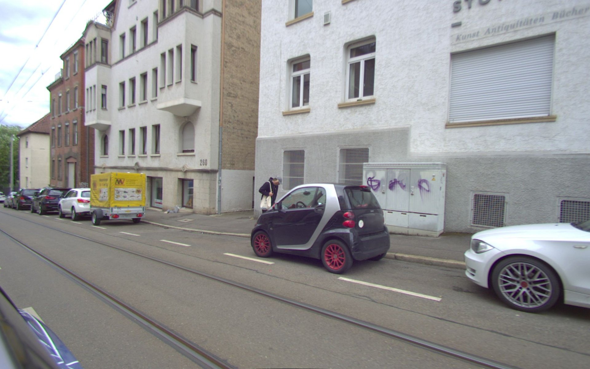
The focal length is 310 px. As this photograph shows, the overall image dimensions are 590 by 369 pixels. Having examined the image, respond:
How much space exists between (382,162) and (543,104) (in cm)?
352

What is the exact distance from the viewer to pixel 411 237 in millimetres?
7544

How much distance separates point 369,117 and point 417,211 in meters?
3.08

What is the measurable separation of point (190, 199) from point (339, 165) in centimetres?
989

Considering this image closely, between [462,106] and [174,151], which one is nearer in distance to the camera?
[462,106]

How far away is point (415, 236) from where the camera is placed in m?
7.42

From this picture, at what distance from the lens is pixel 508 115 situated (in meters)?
6.92

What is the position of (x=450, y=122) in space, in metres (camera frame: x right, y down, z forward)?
(3.92, -1.44, 7.48)

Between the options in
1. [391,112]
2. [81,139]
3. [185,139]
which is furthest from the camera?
[81,139]

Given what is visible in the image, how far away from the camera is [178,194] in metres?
16.4

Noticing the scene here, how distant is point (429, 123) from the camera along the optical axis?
7900mm

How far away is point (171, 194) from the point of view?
16.7 metres

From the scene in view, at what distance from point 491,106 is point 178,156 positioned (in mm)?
13899

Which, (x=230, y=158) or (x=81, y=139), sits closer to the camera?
(x=230, y=158)

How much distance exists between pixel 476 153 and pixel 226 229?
7.78 meters

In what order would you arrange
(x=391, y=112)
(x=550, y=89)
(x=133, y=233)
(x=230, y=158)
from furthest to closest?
1. (x=230, y=158)
2. (x=133, y=233)
3. (x=391, y=112)
4. (x=550, y=89)

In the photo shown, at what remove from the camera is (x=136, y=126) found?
1958cm

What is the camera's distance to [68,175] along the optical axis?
30.5m

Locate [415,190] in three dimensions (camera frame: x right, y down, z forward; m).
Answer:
(3.07, 0.17, 7.51)

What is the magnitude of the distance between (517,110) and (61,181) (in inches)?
1478

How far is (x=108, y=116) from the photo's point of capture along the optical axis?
22.3m

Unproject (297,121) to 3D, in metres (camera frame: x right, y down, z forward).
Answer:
(0.26, -2.11, 10.76)

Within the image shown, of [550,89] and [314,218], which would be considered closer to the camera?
[314,218]
